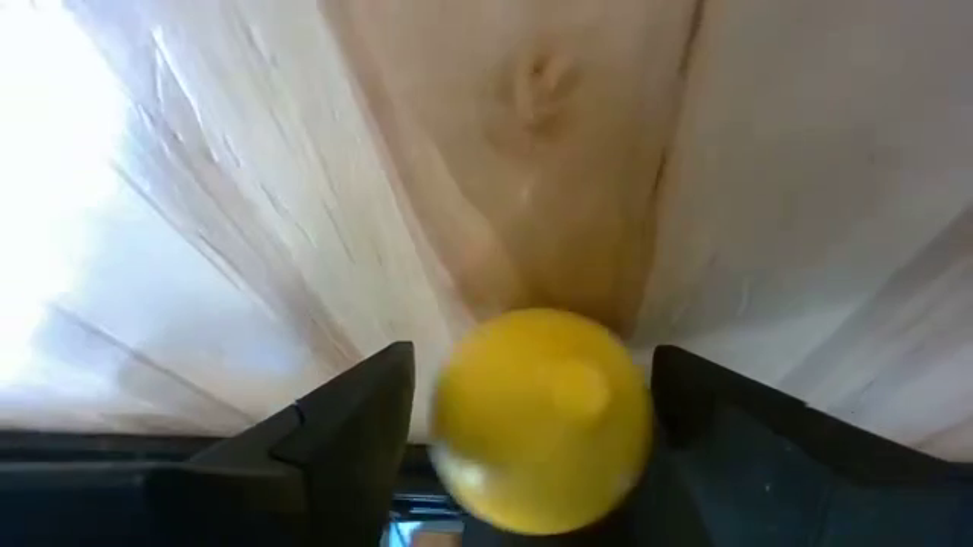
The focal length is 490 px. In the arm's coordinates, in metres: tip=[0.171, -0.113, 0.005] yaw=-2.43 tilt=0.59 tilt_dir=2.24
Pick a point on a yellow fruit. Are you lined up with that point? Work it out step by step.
Yellow fruit: pixel (541, 411)
Going straight down, the gripper lands at: (535, 339)
Error right in the picture ≈ -0.001 m
Error up in the picture ≈ 0.023 m, after correcting for the viewing angle (in raw pixels, the point is below the landing spot)
Picture right, in the arm's axes = (cos(yaw), sin(yaw)) = (cos(-2.43), sin(-2.43)) = (-0.757, -0.653)
Picture up, in the arm's axes = (-sin(yaw), cos(yaw)) = (0.653, -0.757)
Move = error right × picture right + error up × picture up = -0.001 × (-0.757, -0.653) + 0.023 × (0.653, -0.757) = (0.016, -0.017) m
Goal = tip + move = (0.171, -0.113) + (0.016, -0.017) = (0.187, -0.130) m
Length of the move = √(0.016² + (-0.017)²) = 0.023 m
Lined up (within 0.02 m)? 0.023 ≥ 0.02, so no
